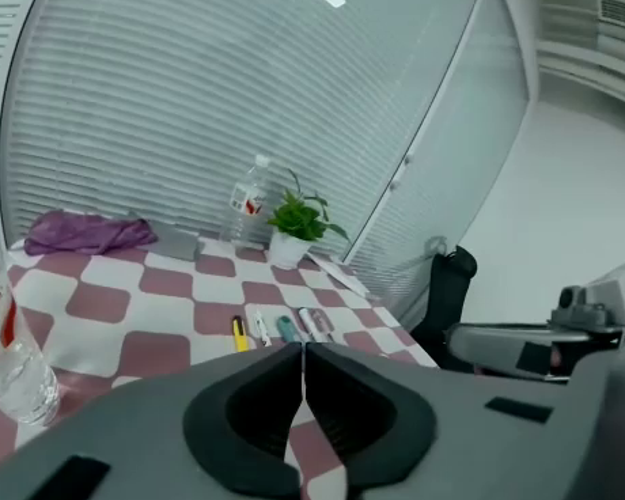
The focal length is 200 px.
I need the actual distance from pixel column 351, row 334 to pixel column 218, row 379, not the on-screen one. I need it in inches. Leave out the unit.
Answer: 15.3
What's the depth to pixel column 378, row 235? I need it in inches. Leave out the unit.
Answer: 34.0
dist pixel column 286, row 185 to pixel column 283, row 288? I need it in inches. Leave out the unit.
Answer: 11.2
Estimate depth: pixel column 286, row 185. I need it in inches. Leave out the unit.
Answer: 21.6
